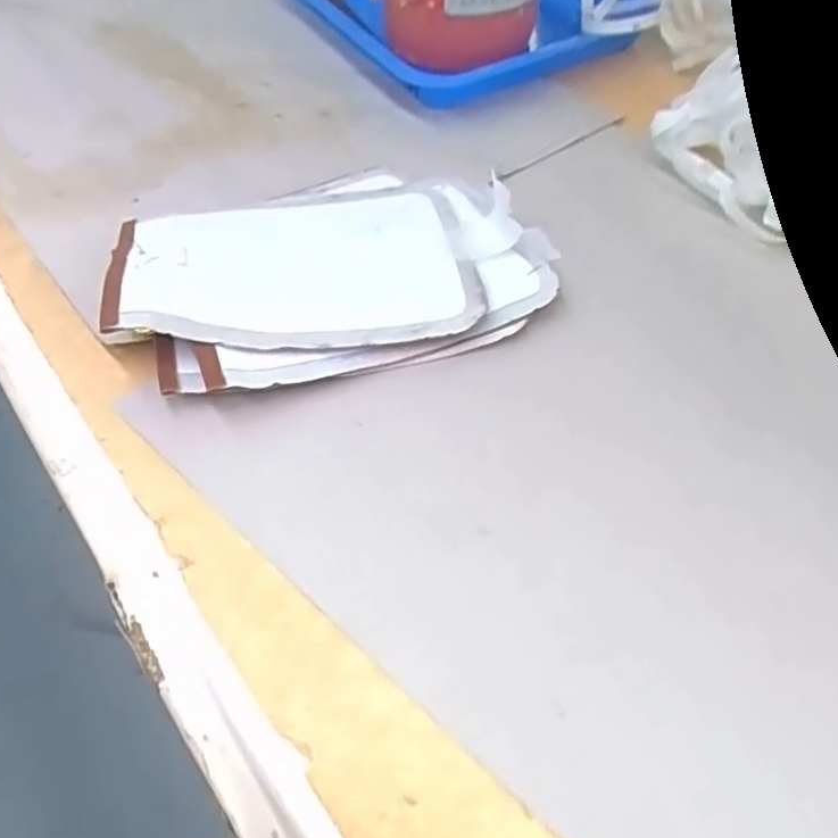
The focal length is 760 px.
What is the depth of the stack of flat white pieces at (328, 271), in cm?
39.4
